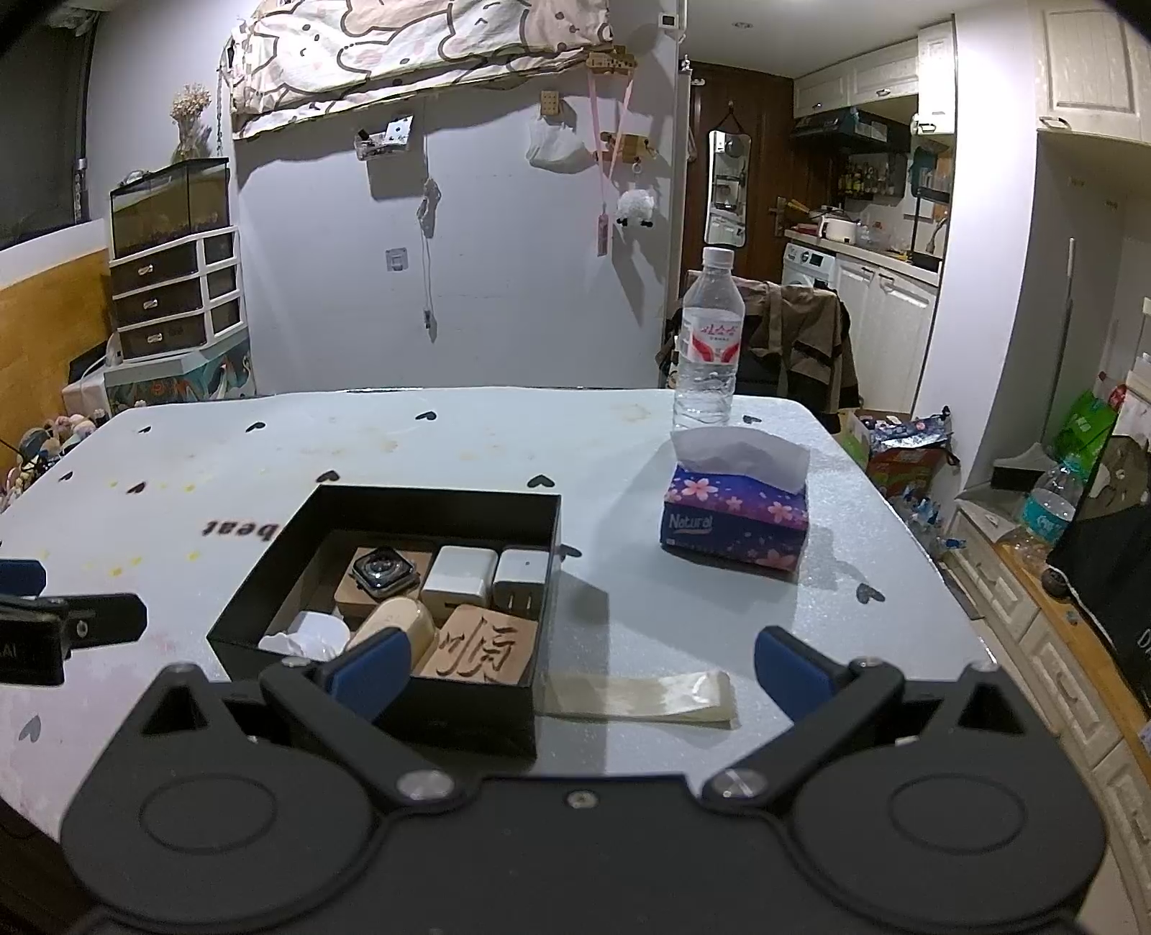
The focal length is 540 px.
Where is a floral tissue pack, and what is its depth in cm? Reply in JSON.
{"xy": [737, 495], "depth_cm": 41.3}
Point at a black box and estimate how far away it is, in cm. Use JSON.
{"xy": [441, 712], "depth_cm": 26.1}
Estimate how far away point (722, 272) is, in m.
0.51
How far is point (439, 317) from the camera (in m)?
1.26
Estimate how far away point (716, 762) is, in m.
0.28
